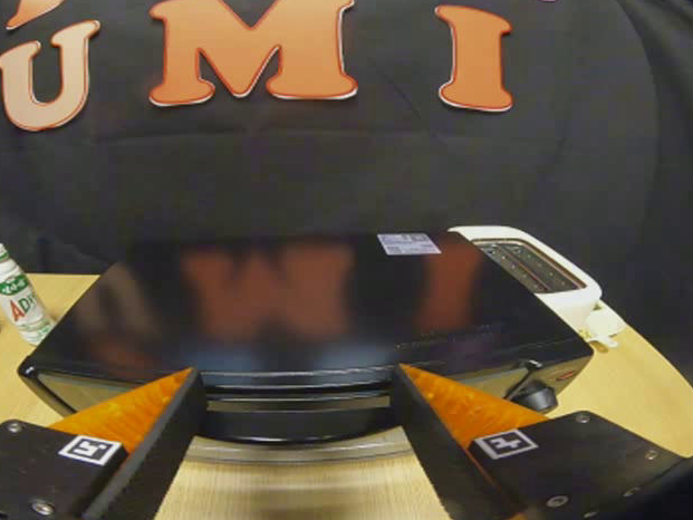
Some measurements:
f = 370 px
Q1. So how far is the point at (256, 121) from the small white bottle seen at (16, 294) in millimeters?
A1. 586 millimetres or so.

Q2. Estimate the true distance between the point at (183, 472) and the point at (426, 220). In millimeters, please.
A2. Approximately 767 millimetres.

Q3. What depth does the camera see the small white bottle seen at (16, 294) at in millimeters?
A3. 328 millimetres.

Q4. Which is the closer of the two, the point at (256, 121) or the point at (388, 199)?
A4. The point at (256, 121).

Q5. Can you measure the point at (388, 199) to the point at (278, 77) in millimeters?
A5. Estimated: 391 millimetres.

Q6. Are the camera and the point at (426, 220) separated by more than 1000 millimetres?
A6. no

